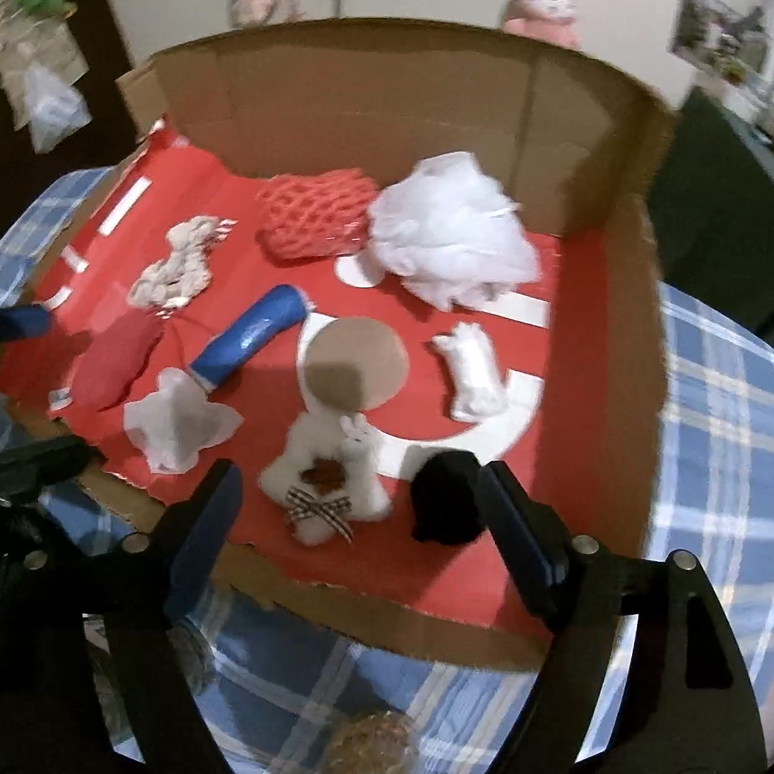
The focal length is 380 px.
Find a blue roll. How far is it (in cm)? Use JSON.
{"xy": [253, 337], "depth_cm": 20.1}
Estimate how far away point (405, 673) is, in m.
0.14
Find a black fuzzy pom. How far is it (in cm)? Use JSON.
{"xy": [444, 497], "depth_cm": 14.7}
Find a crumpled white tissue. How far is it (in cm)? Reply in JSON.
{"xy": [179, 429], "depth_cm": 18.0}
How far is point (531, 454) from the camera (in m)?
0.18
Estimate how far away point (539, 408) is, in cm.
19.0
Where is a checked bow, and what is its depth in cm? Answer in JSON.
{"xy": [320, 506], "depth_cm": 16.2}
